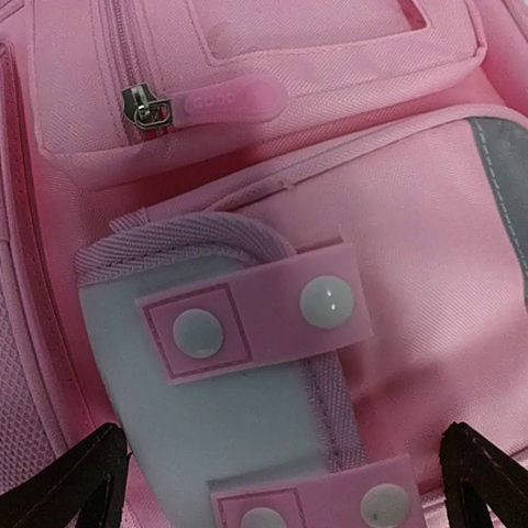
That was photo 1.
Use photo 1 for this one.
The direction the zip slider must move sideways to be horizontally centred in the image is right.
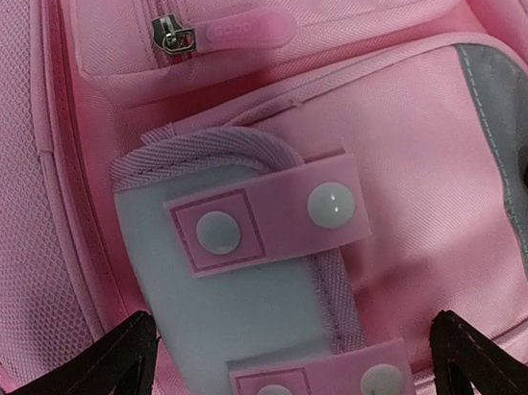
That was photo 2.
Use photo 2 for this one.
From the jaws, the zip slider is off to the left as seen in the photo.
